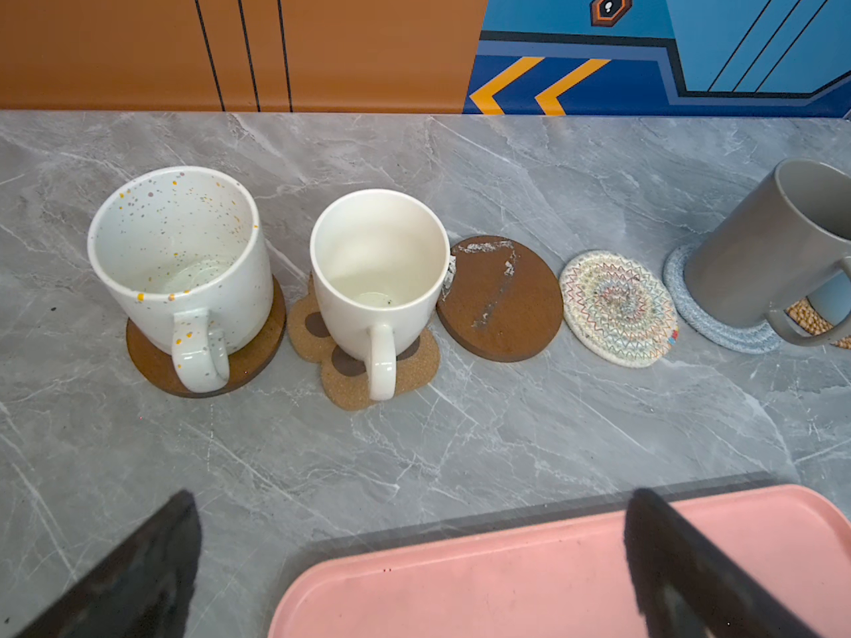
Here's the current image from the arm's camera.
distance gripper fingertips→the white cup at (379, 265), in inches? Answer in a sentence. The white cup at (379, 265) is located 9.4 inches from the end effector's fingertips.
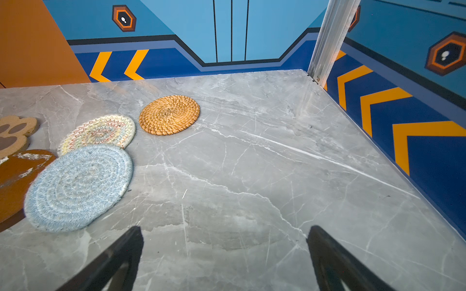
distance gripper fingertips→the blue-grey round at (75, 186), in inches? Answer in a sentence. The blue-grey round at (75, 186) is located 8.2 inches from the end effector's fingertips.
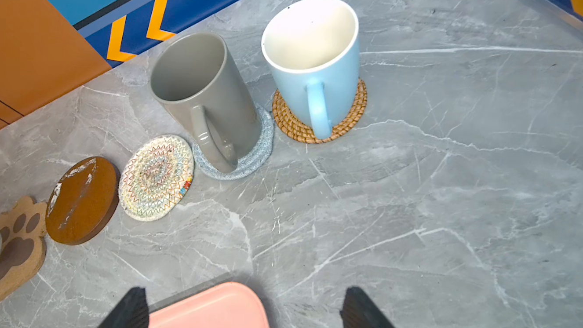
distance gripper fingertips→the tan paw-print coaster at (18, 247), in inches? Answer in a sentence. The tan paw-print coaster at (18, 247) is located 16.9 inches from the end effector's fingertips.
